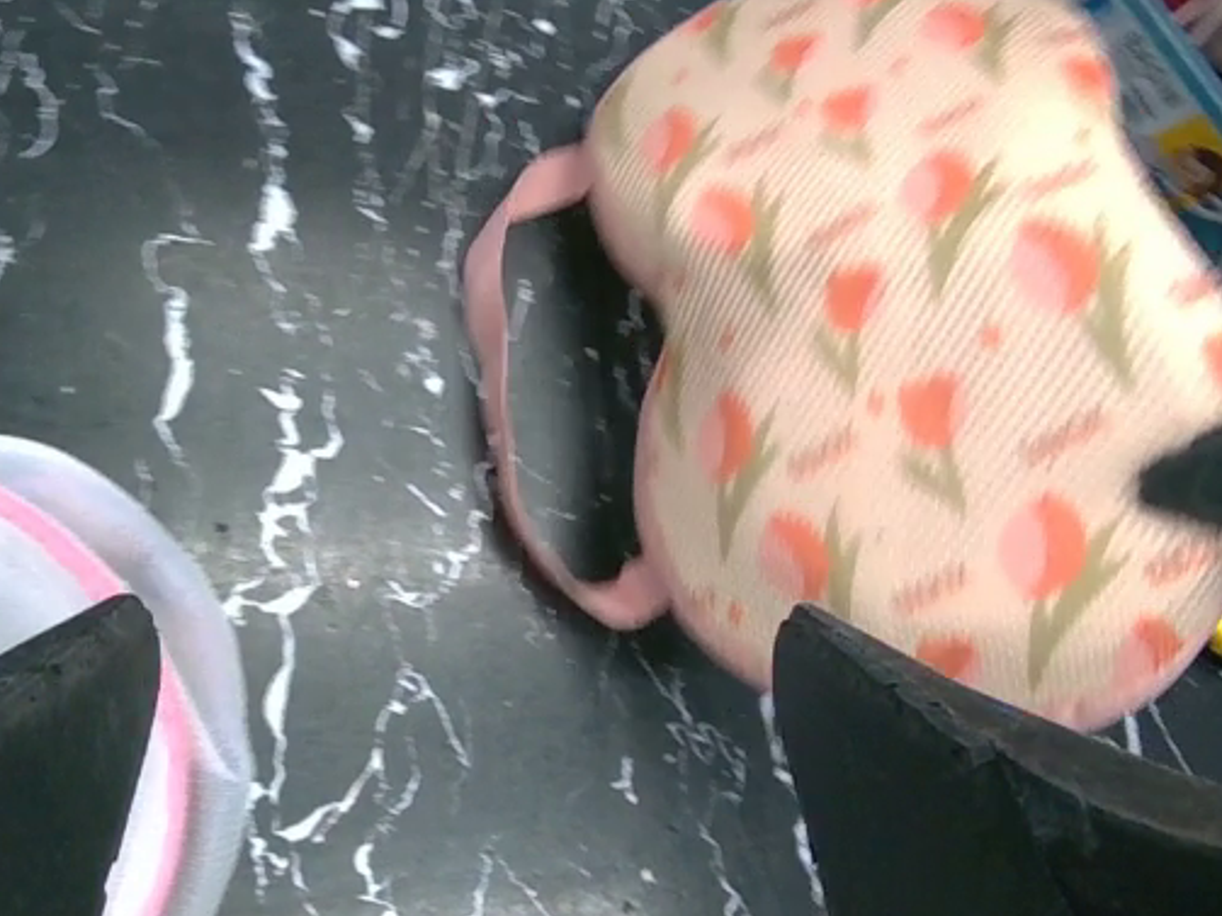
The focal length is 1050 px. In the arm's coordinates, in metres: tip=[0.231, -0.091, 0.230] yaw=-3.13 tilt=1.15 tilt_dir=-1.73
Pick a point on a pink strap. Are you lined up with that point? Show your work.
Pink strap: at (630, 598)
Spot straight below the gripper: (252, 690)
Error right in the picture ~ 0.136 m
Error up in the picture ~ 0.035 m
Picture right, in the arm's axes = (cos(yaw), sin(yaw)) = (cos(-3.13), sin(-3.13)) = (-1.000, -0.012)
Picture up, in the arm's axes = (-sin(yaw), cos(yaw)) = (0.012, -1.000)
Move = error right * picture right + error up * picture up = 0.136 * (-1.000, -0.012) + 0.035 * (0.012, -1.000) = (-0.136, -0.037) m
Goal = tip + move = (0.231, -0.091) + (-0.136, -0.037) = (0.095, -0.128) m
Distance to move = sqrt((-0.136)**2 + (-0.037)**2) = 0.141 m
Lined up (within 0.02 m)? 0.141 >= 0.02, so no
